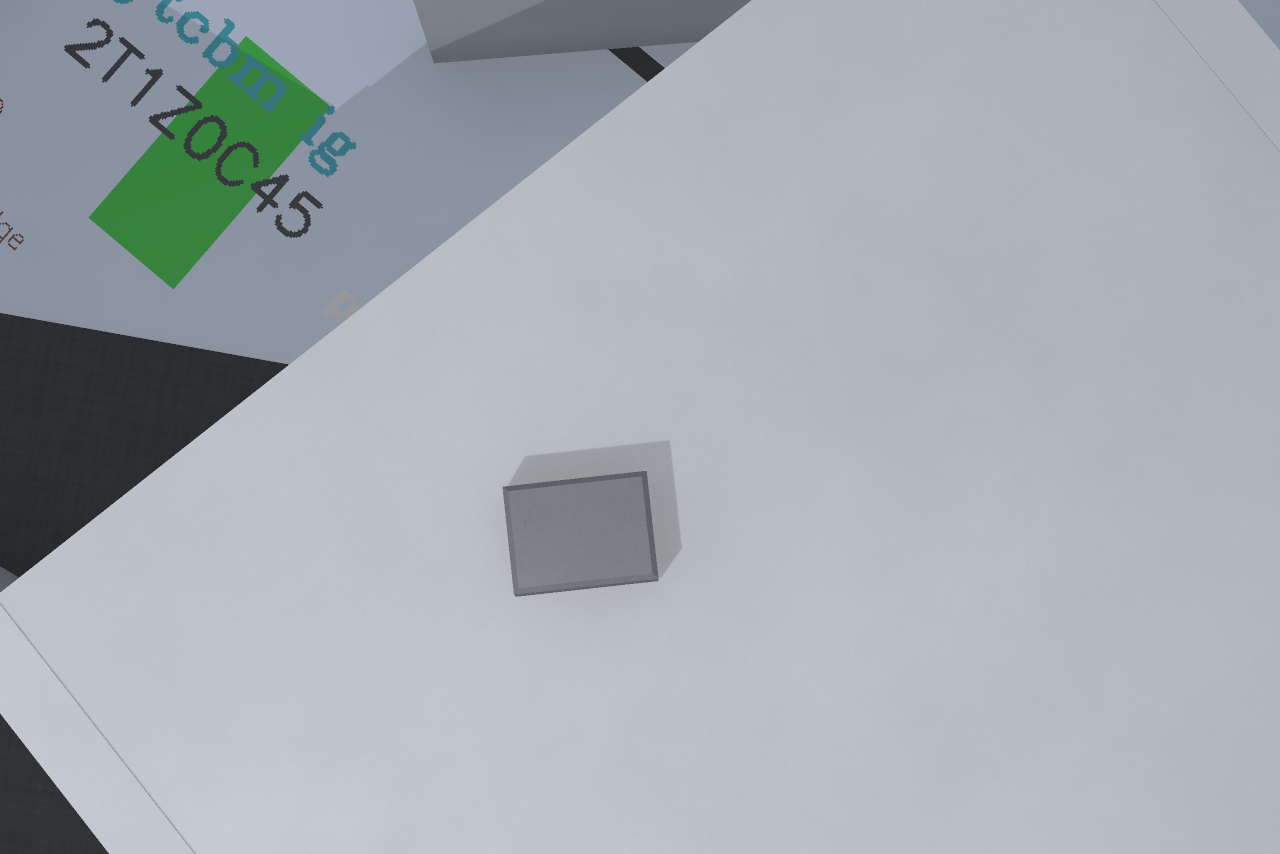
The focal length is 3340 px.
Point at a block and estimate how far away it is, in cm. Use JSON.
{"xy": [580, 533], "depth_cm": 77.4}
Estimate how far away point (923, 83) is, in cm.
79.7
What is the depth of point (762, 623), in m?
0.78
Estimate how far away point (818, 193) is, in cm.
79.5
